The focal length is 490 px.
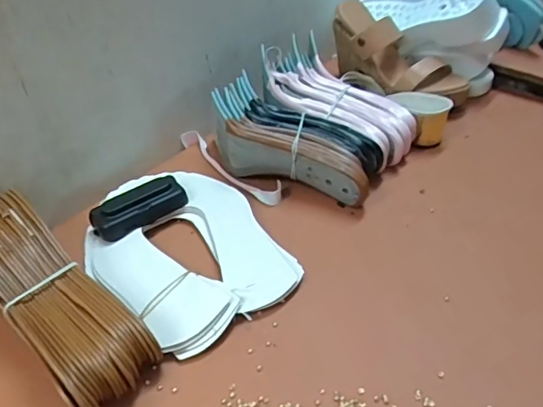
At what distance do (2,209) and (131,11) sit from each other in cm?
26.0

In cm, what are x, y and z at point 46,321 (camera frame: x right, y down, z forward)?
(-18.6, 9.7, 39.8)

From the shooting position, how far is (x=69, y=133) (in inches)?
21.52

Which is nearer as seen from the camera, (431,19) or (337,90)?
(337,90)

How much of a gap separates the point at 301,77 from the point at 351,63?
0.15 meters

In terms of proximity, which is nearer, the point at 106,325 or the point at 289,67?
the point at 106,325

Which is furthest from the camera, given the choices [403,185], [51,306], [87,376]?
[403,185]

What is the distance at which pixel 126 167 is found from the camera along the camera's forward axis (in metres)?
0.61

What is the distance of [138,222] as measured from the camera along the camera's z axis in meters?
0.53

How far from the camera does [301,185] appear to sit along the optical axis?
0.59 m

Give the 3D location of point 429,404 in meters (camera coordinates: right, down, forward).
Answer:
(0.125, 0.158, 0.386)

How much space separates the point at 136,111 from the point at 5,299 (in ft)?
0.92

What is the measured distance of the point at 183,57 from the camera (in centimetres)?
63.6

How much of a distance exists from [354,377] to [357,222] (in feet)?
0.63

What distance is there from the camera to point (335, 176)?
0.55 meters

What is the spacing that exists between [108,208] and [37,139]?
0.10m

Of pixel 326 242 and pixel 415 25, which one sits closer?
pixel 326 242

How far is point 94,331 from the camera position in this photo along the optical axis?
0.39 meters

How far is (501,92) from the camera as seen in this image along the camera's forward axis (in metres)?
0.74

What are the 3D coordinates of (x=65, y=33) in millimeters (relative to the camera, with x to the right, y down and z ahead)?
(-216, -178, 504)

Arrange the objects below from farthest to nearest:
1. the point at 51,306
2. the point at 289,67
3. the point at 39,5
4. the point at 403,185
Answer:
the point at 289,67
the point at 403,185
the point at 39,5
the point at 51,306

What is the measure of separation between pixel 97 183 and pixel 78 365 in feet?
0.90

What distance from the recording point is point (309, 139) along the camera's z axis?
0.57 m
